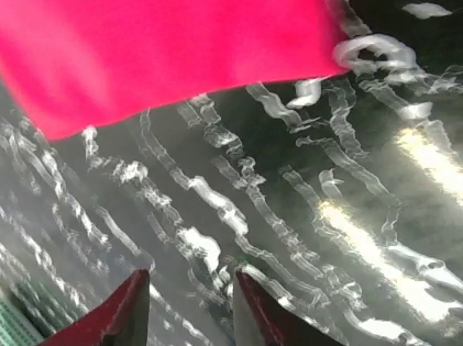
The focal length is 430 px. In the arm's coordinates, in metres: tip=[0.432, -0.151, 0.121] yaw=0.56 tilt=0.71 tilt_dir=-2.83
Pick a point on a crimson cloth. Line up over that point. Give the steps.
Crimson cloth: at (98, 38)
Going straight down, the gripper lands at: (333, 146)
Gap right in the picture ≈ -0.111 m
Gap up in the picture ≈ 0.044 m
Picture right, in the arm's axes = (cos(yaw), sin(yaw)) = (cos(0.56), sin(0.56)) = (0.847, 0.531)
Picture up, in the arm's axes = (-sin(yaw), cos(yaw)) = (-0.531, 0.847)
Move = gap right × picture right + gap up × picture up = -0.111 × (0.847, 0.531) + 0.044 × (-0.531, 0.847) = (-0.117, -0.022) m
Goal = tip + move = (0.432, -0.151) + (-0.117, -0.022) = (0.315, -0.173) m
Distance to move = √((-0.117)² + (-0.022)²) = 0.119 m
Lined up before moving (within 0.02 m)? 0.119 ≥ 0.02, so no
